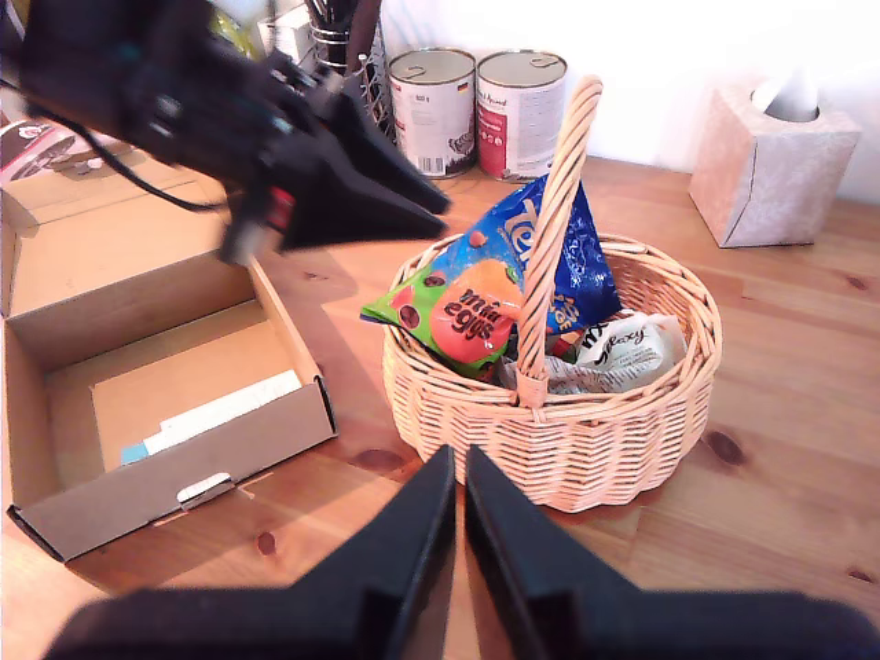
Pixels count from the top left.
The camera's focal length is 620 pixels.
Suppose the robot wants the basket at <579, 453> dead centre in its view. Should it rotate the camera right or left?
right
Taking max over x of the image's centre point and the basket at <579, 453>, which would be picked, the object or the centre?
the object
